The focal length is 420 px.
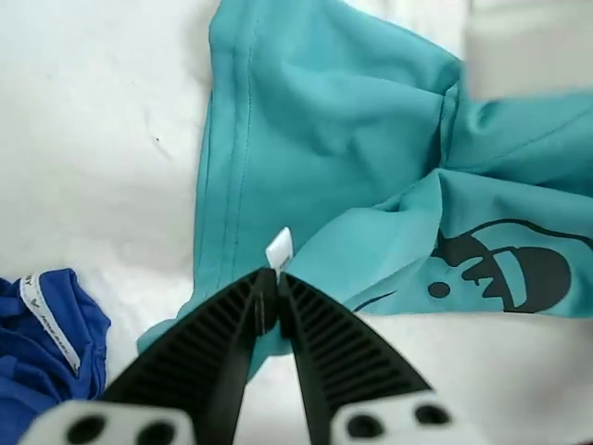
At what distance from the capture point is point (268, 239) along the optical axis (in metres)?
0.24

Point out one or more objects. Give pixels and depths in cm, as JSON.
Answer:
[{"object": "small white tag", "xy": [279, 251], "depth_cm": 15.6}, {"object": "teal shirt", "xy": [343, 139], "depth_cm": 21.9}]

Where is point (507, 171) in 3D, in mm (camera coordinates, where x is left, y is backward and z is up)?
(-104, -208, 25)

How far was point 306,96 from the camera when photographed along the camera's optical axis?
0.700ft

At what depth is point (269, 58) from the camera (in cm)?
20.8

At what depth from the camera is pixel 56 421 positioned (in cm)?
7.1

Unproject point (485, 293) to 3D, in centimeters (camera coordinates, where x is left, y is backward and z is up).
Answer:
(-10.3, -23.1, -3.9)

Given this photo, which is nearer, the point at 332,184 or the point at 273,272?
the point at 273,272

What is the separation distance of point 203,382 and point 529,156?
18.2 centimetres

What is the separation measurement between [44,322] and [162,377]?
19.7 centimetres

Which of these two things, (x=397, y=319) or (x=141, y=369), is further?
(x=397, y=319)

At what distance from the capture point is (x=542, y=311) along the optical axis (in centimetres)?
23.1

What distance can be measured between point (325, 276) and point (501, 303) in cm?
13.0

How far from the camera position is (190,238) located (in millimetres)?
241

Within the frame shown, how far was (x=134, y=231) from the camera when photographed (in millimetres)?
241

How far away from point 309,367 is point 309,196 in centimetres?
14.6

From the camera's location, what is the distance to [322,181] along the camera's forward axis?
227 mm

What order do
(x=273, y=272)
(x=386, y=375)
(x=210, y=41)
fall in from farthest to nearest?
1. (x=210, y=41)
2. (x=273, y=272)
3. (x=386, y=375)
